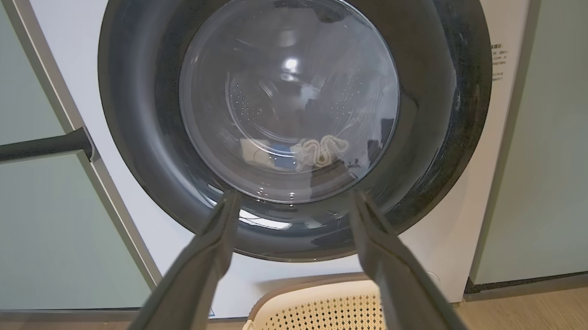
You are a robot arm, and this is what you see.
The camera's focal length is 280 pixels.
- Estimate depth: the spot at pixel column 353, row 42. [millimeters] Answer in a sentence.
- The estimated depth of the spot at pixel column 353, row 42 from the camera is 330 mm.
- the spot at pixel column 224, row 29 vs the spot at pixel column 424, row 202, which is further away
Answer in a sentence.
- In this photo, of the spot at pixel column 224, row 29 and the spot at pixel column 424, row 202, the more distant one is the spot at pixel column 424, row 202.
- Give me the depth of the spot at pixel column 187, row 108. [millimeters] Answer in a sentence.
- The spot at pixel column 187, row 108 lies at roughly 388 mm from the camera.
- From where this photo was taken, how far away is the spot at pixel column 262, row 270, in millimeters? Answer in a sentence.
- The depth of the spot at pixel column 262, row 270 is 538 mm.
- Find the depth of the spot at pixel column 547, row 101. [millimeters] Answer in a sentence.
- The z-distance from the camera to the spot at pixel column 547, row 101 is 351 mm.
